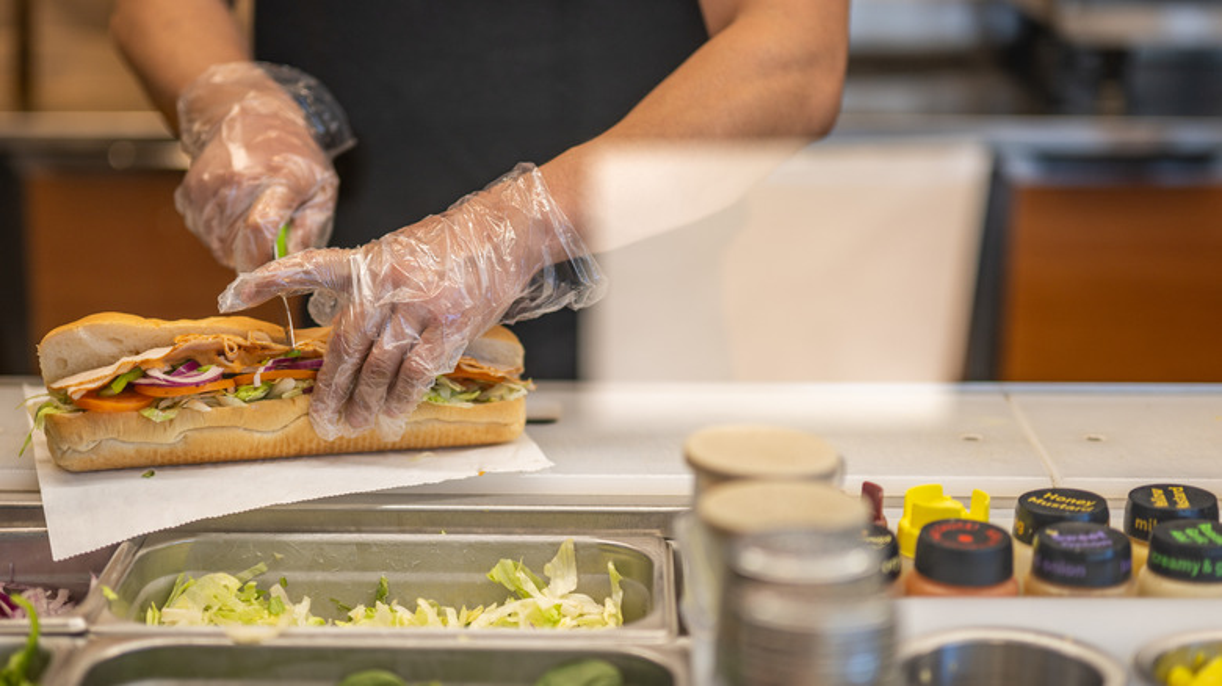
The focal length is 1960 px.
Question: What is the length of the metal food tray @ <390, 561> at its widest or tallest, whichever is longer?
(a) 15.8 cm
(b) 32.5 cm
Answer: (b) 32.5 cm

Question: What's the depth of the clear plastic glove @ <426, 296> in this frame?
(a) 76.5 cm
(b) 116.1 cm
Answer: (b) 116.1 cm

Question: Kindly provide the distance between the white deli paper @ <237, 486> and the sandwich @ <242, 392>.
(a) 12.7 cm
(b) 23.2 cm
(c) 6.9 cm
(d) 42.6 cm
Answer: (c) 6.9 cm

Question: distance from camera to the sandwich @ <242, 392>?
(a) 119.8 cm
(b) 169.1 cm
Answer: (a) 119.8 cm

